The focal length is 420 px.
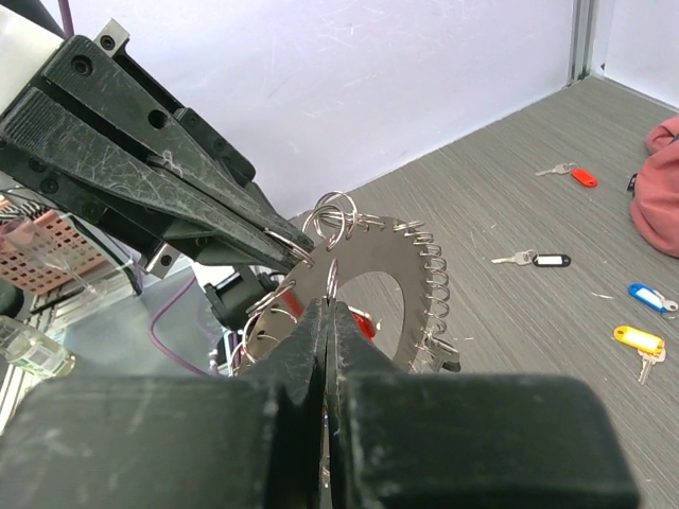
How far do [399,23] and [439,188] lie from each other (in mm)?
291

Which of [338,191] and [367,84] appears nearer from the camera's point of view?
[367,84]

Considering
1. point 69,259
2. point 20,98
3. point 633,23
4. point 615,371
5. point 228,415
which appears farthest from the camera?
point 69,259

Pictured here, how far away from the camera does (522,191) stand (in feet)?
2.237

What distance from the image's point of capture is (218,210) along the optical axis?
6.47 inches

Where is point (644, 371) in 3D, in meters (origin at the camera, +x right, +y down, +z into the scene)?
(0.340, 0.123, 0.451)

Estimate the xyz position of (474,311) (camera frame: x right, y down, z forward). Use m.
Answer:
(0.193, 0.071, 0.569)

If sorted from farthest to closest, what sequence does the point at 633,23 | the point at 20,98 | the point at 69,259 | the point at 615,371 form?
the point at 69,259 → the point at 633,23 → the point at 615,371 → the point at 20,98

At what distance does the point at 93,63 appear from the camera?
158mm

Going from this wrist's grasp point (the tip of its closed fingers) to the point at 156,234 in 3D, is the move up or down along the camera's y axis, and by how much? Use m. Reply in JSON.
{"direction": "up", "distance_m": 0.030}

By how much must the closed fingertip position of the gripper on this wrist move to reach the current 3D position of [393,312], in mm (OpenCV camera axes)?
(89, 60, 463)

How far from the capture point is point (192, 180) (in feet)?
0.543

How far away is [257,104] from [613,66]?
0.684 metres

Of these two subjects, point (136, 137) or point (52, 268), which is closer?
point (136, 137)

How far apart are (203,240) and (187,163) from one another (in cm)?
5.1

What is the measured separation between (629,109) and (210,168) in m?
0.828

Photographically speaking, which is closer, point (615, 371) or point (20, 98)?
point (20, 98)

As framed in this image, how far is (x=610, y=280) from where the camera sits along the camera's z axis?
53.2cm

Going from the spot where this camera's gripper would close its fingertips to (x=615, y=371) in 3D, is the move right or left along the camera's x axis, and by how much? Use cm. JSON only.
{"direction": "right", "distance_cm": 31.7}

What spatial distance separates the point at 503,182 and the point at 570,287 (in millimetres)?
237

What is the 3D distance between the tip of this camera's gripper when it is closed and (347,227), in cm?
4.0

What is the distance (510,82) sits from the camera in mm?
844

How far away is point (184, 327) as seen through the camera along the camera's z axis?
735 mm

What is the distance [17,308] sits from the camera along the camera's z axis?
1.294 meters

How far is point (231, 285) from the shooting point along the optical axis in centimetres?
54.3

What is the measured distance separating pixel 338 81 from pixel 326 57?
48 mm

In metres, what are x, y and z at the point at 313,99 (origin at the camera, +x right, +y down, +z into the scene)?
(-0.037, -0.291, 0.756)
